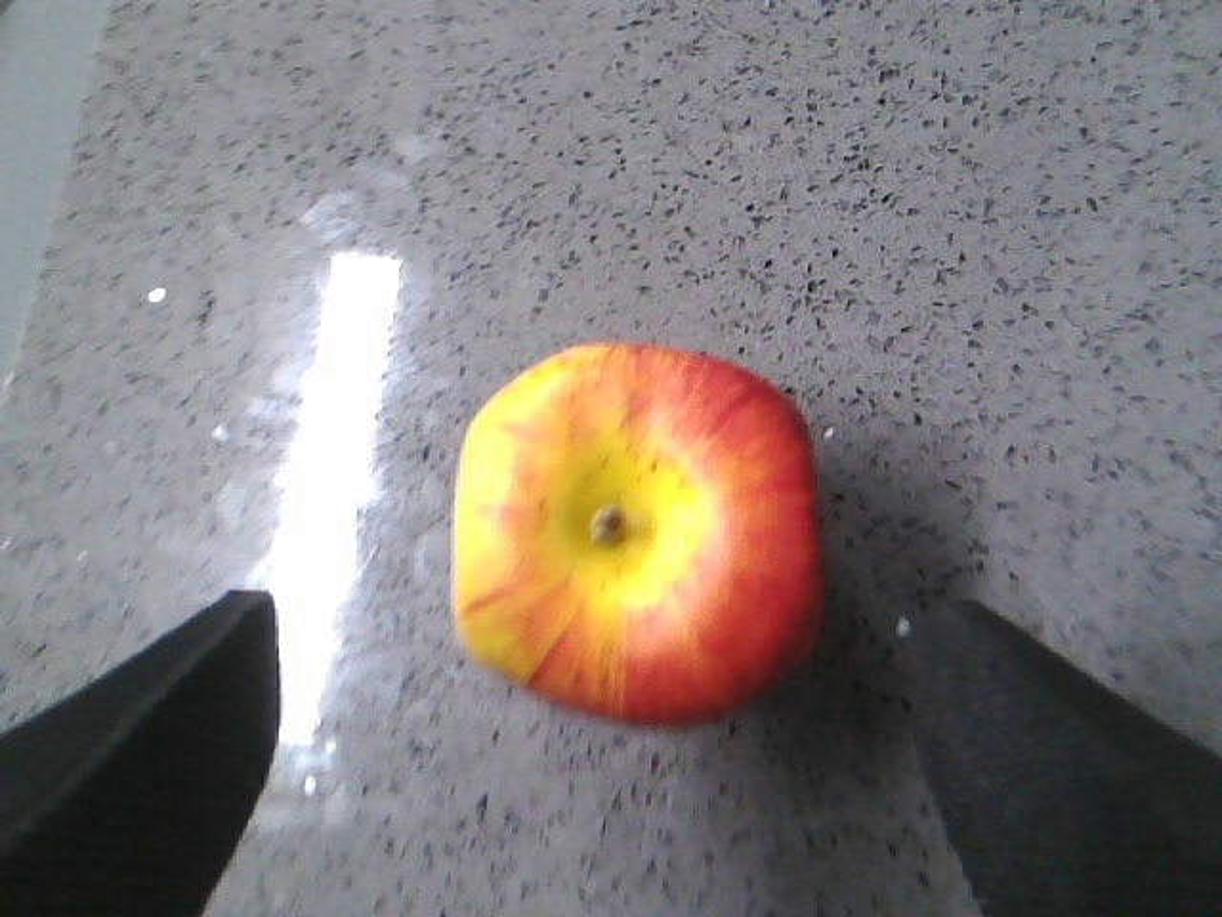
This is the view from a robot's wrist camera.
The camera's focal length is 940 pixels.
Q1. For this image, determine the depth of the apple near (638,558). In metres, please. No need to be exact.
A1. 0.15 metres

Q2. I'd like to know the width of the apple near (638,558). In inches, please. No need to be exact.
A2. 2 inches

